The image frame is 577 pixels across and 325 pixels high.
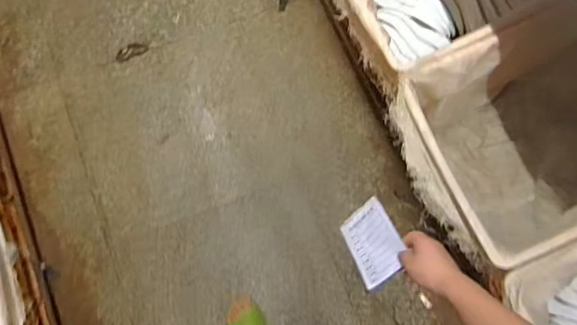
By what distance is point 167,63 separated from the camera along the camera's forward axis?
1.63 meters

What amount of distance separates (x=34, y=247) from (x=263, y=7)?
1.11 metres

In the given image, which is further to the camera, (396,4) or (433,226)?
(396,4)

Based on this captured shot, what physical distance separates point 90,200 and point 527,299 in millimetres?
1248

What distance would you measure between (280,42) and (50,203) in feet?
3.09

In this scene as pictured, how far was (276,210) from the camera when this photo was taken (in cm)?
149.8

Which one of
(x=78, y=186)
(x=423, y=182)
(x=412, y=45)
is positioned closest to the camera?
(x=423, y=182)

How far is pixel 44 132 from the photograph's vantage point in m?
1.54

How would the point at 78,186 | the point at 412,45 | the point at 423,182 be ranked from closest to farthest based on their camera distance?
the point at 423,182, the point at 412,45, the point at 78,186

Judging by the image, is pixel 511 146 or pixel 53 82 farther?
pixel 53 82

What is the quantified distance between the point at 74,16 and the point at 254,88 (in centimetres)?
72.5

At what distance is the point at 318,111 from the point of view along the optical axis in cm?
158.6

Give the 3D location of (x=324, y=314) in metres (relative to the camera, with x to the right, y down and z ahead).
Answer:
(0.108, 0.457, 1.400)

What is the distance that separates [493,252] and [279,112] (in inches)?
33.91

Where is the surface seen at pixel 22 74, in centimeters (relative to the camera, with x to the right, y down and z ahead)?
(-92.1, -30.4, 161.0)

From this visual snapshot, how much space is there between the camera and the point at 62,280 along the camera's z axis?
1.40m

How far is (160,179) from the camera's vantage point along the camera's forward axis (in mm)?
1503

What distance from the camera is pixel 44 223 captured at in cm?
143.8

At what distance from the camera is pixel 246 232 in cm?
147.5

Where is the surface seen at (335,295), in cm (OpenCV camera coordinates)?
(14.2, 40.6, 141.6)

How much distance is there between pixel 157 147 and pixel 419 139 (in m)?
0.88

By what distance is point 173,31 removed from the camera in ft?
5.49

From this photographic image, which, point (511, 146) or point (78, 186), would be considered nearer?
point (511, 146)
